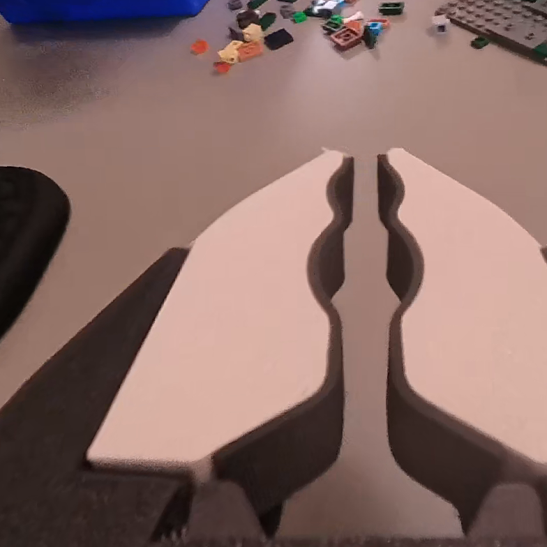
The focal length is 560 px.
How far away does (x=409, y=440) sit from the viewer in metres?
0.075

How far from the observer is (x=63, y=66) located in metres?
0.420

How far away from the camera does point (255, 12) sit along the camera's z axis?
37.7 cm

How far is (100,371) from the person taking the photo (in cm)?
8.1

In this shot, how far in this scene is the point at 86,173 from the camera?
33.4cm

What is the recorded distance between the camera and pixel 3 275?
0.279 meters

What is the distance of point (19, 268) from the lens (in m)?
0.283

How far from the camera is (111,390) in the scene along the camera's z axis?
7.9 cm

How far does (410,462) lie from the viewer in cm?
7.8
